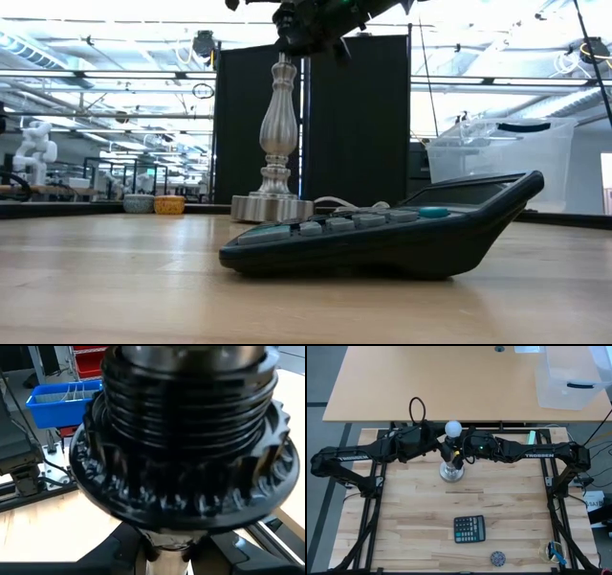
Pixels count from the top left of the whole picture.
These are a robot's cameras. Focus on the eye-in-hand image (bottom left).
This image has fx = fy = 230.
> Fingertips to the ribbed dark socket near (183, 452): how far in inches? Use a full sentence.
The distance from the fingertips to the ribbed dark socket near (183, 452) is 2.2 in.
